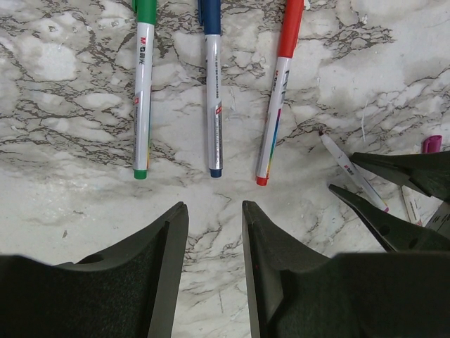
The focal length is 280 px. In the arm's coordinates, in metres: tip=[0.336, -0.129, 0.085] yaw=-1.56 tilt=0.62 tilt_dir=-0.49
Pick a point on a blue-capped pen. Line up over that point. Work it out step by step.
Blue-capped pen: at (214, 126)
Spot straight below the gripper: (187, 168)
Error right in the image ≈ 0.018 m
Error up in the image ≈ 0.033 m
Image right, in the arm's axes = (cos(yaw), sin(yaw)) = (cos(-1.56), sin(-1.56)) = (0.011, -1.000)
Image up, in the arm's axes = (-sin(yaw), cos(yaw)) = (1.000, 0.011)
Move = error right × image right + error up × image up = 0.018 × (0.011, -1.000) + 0.033 × (1.000, 0.011) = (0.033, -0.018) m
New position = tip + move = (0.336, -0.129) + (0.033, -0.018) = (0.369, -0.147) m
Distance to move = √(0.033² + (-0.018)²) = 0.038 m
Lined up before the move (within 0.02 m)? 0.038 ≥ 0.02, so no
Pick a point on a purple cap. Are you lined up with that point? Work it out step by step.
Purple cap: at (432, 144)
Spot straight below the gripper: (187, 168)
Error right in the image ≈ 0.250 m
Error up in the image ≈ 0.000 m
Image right, in the arm's axes = (cos(yaw), sin(yaw)) = (cos(-1.56), sin(-1.56)) = (0.011, -1.000)
Image up, in the arm's axes = (-sin(yaw), cos(yaw)) = (1.000, 0.011)
Move = error right × image right + error up × image up = 0.250 × (0.011, -1.000) + 0.000 × (1.000, 0.011) = (0.003, -0.250) m
New position = tip + move = (0.336, -0.129) + (0.003, -0.250) = (0.339, -0.379) m
Distance to move = √(0.003² + (-0.250)²) = 0.250 m
Lined up (within 0.02 m)? 0.250 ≥ 0.02, so no
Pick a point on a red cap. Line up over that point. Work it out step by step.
Red cap: at (290, 42)
Spot straight below the gripper: (187, 168)
Error right in the image ≈ 0.074 m
Error up in the image ≈ 0.089 m
Image right, in the arm's axes = (cos(yaw), sin(yaw)) = (cos(-1.56), sin(-1.56)) = (0.011, -1.000)
Image up, in the arm's axes = (-sin(yaw), cos(yaw)) = (1.000, 0.011)
Move = error right × image right + error up × image up = 0.074 × (0.011, -1.000) + 0.089 × (1.000, 0.011) = (0.090, -0.073) m
New position = tip + move = (0.336, -0.129) + (0.090, -0.073) = (0.426, -0.202) m
Distance to move = √(0.090² + (-0.073)²) = 0.116 m
Lined up before the move (within 0.02 m)? 0.116 ≥ 0.02, so no
